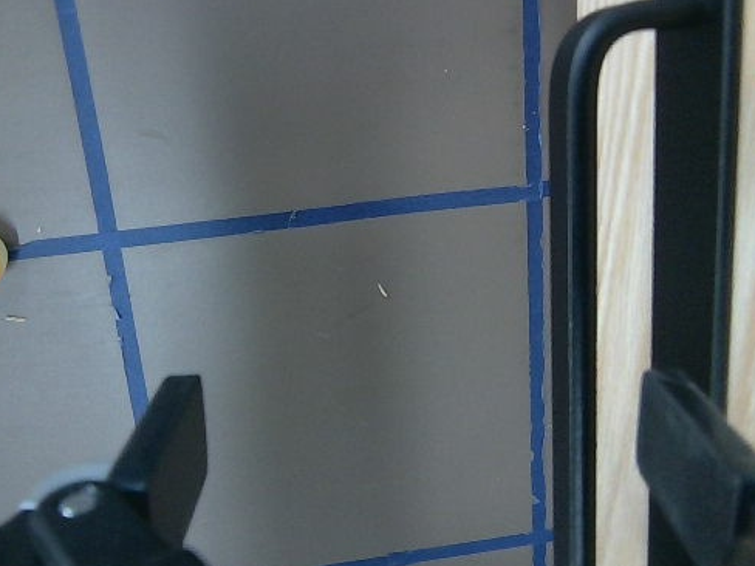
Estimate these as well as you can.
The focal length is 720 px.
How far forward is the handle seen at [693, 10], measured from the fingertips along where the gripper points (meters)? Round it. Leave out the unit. 0.04
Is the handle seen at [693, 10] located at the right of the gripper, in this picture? yes
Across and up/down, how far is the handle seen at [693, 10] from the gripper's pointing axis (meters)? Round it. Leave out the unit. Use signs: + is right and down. [0.07, -0.08]
